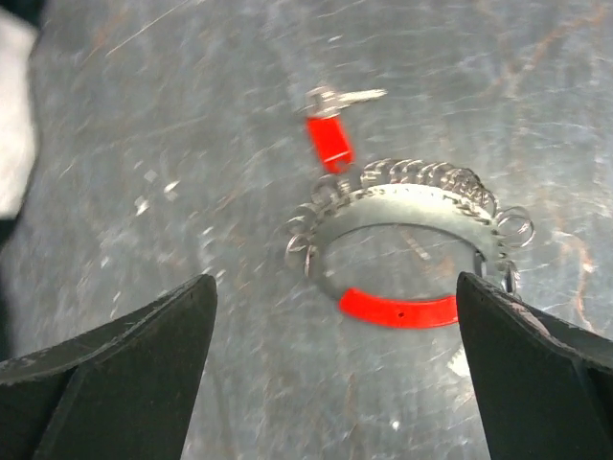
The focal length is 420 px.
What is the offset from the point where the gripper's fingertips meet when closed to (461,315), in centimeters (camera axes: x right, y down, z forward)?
(4.4, 1.1, -0.9)

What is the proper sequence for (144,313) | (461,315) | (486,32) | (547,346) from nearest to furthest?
(547,346) < (144,313) < (461,315) < (486,32)

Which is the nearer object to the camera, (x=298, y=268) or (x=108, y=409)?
(x=108, y=409)

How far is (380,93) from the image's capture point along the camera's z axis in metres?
0.287

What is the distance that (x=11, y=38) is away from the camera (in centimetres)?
30.7

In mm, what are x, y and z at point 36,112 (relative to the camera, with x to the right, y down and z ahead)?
(-200, -87, 323)

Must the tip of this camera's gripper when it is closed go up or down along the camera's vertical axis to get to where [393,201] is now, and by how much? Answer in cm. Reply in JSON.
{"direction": "up", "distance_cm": 3.8}

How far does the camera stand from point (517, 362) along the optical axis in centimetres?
9.4

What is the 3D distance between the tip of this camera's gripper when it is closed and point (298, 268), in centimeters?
13.3

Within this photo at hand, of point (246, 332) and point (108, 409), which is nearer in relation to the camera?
point (108, 409)

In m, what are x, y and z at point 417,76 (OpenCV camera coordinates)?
(0.078, -0.108, 0.285)

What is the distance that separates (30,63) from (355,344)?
31.9 centimetres

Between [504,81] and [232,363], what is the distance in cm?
26.7

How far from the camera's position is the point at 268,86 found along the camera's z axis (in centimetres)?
30.0

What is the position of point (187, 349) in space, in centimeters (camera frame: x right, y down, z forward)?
(-3.4, 3.5, 12.3)

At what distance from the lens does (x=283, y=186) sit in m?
0.289

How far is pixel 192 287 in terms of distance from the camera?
0.434ft

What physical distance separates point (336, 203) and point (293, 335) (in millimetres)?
93

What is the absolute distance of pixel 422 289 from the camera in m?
0.267

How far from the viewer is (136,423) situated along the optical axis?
94 millimetres

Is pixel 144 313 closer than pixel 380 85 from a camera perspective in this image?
Yes

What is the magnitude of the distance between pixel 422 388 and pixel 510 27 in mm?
255

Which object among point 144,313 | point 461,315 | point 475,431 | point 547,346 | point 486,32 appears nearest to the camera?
point 547,346

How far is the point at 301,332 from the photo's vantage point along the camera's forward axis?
10.83 inches

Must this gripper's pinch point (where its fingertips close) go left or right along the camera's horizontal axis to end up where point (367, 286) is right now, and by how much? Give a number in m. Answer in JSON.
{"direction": "right", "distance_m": 0.030}

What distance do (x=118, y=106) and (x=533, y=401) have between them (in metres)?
0.321
